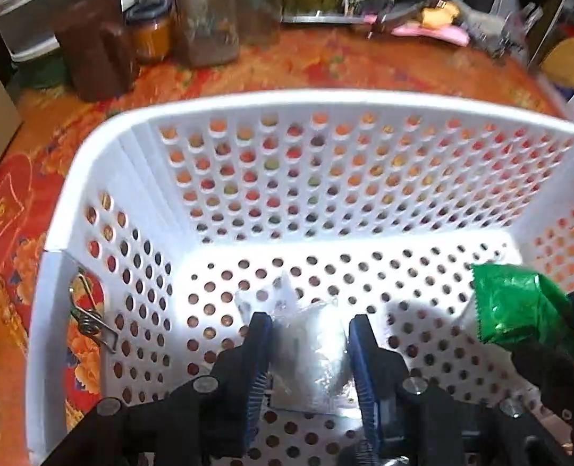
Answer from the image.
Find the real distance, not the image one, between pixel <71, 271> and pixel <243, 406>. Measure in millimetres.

Straight line: 78 millimetres.

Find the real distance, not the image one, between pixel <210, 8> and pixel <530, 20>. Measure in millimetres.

Straight line: 787 millimetres.

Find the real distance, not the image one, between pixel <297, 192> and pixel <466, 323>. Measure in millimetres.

Straight line: 144 millimetres.

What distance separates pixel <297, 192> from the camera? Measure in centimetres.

18.9 centimetres.

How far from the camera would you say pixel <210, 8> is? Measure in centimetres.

About 28.0 centimetres.

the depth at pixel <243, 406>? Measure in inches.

2.9 inches from the camera.

